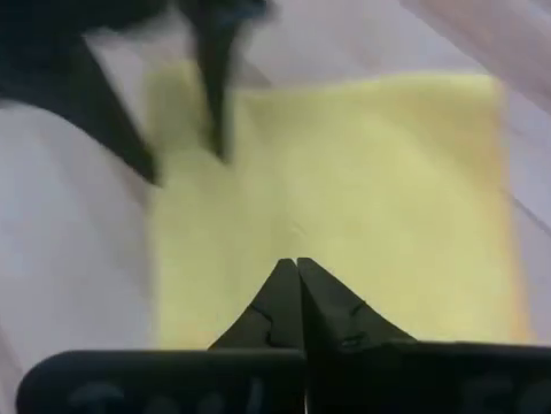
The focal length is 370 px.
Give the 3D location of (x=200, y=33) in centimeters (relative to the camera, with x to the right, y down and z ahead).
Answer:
(-2.9, -6.7, 14.3)

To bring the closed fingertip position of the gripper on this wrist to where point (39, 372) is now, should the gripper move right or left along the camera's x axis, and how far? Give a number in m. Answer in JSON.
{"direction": "left", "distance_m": 0.026}

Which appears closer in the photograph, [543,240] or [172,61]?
[543,240]

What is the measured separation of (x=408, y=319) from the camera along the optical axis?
6.95 inches

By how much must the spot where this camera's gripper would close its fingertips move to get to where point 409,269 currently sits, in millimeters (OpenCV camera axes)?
(60, 11, 74)

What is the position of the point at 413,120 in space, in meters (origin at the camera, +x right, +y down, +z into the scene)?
(0.074, -0.047, 0.206)

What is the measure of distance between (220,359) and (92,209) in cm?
21.0

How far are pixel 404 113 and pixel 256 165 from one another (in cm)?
8.6

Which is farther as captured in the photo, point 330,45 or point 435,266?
point 330,45

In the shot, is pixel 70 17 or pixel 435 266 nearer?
pixel 70 17

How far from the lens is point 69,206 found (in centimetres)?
21.9

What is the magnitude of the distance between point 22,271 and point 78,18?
156 mm

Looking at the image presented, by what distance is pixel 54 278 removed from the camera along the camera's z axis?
0.674ft

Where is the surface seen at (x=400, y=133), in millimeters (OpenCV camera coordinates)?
(67, -39, 205)

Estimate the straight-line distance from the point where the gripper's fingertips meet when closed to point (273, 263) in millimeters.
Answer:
84

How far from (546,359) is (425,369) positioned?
0.011 meters

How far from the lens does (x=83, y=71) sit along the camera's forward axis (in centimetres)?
13.3

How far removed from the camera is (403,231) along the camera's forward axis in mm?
189

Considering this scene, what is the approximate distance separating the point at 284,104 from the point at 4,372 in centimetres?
21.7

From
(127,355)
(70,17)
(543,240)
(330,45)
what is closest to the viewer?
(127,355)

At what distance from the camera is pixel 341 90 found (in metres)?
0.217

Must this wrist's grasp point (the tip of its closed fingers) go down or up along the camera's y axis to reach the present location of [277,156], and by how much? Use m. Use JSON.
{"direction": "up", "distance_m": 0.047}

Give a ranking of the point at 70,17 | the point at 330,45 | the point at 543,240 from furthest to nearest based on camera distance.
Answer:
the point at 330,45 > the point at 543,240 > the point at 70,17

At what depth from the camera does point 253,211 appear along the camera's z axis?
202 millimetres

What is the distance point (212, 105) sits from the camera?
0.168m

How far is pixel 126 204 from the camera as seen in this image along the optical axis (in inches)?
8.43

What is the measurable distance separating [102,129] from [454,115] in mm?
177
